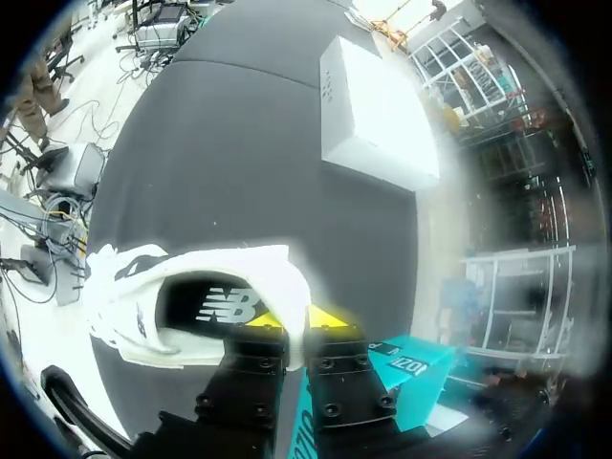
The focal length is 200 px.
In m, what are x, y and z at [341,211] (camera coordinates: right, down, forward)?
(0.079, -0.038, 0.377)

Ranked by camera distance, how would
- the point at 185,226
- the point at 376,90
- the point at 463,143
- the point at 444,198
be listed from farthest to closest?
the point at 463,143 → the point at 444,198 → the point at 376,90 → the point at 185,226

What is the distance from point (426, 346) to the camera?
1.016ft

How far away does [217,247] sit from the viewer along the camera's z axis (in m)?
0.284

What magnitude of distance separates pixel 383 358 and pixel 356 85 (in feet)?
1.698

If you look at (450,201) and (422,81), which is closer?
(450,201)

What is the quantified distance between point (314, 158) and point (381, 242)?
223 mm

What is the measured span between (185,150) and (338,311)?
38.8 centimetres

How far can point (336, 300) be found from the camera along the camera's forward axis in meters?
0.350

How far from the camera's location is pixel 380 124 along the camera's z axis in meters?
0.320

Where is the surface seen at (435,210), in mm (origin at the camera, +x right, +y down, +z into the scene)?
(1466, -228, 1827)

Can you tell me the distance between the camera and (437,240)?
5.834ft

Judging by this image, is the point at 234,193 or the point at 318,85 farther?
the point at 318,85

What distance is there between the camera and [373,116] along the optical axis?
1.034 ft

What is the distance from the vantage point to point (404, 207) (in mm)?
456

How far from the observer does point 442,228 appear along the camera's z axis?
184.9cm

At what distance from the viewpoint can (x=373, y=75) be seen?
13.88 inches

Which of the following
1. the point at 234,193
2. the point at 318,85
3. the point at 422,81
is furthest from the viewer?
the point at 422,81

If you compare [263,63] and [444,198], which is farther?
[444,198]

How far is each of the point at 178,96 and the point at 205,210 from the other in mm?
250

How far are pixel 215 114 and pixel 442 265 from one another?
2.318m

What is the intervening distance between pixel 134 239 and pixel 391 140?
474 millimetres

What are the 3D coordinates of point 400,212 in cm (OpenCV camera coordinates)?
(24.3, -4.7, 44.8)
